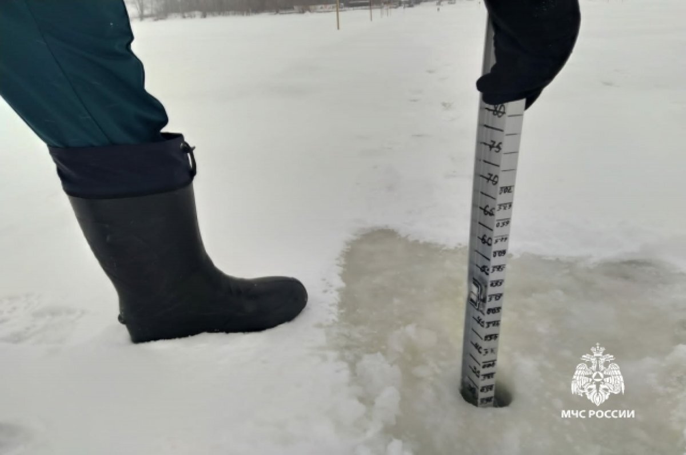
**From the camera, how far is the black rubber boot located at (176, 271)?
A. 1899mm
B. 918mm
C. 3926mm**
B

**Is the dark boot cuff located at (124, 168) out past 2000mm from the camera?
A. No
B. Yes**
A

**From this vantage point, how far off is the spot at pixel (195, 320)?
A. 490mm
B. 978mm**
B

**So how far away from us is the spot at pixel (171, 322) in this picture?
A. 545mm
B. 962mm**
B

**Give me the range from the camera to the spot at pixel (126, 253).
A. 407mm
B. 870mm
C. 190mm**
B

